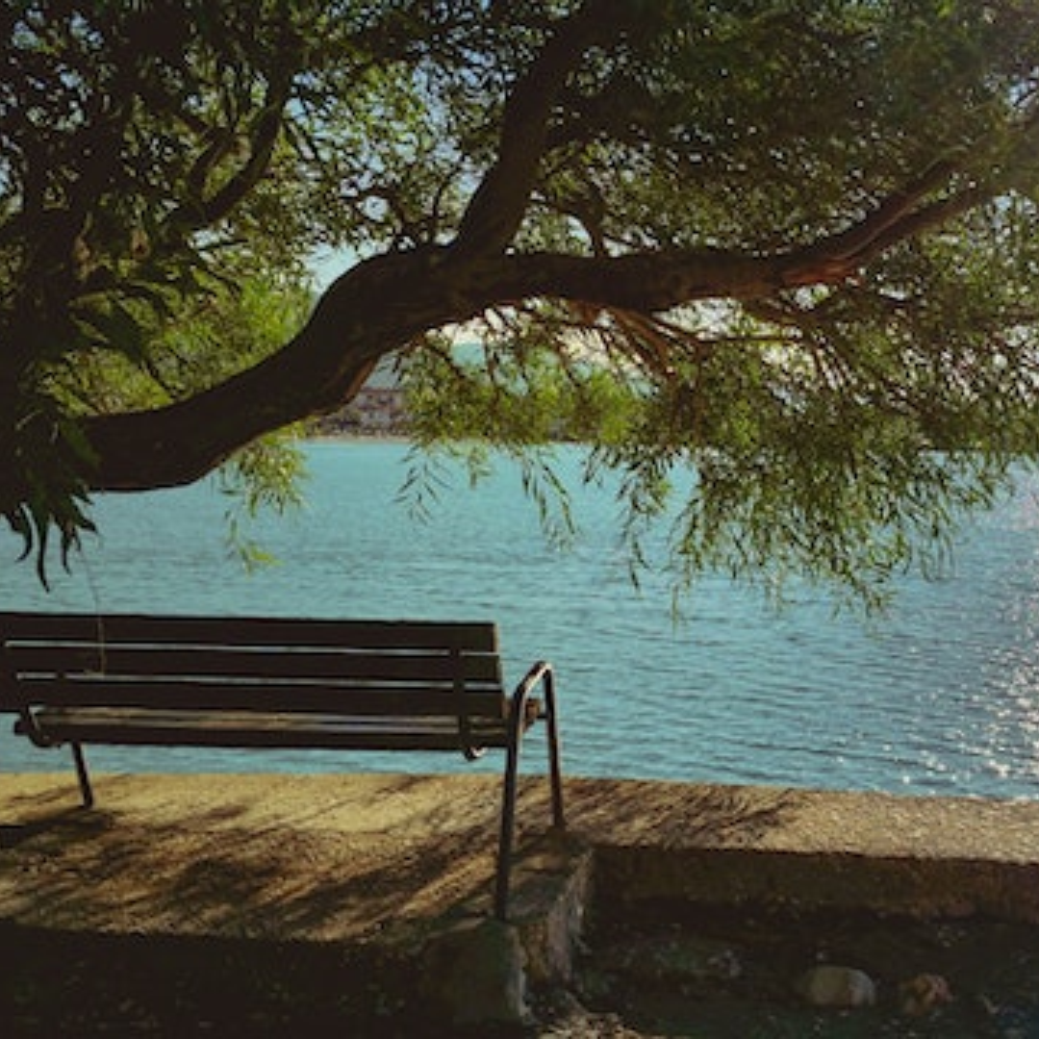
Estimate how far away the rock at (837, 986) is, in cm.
484.8
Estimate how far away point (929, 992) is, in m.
4.832
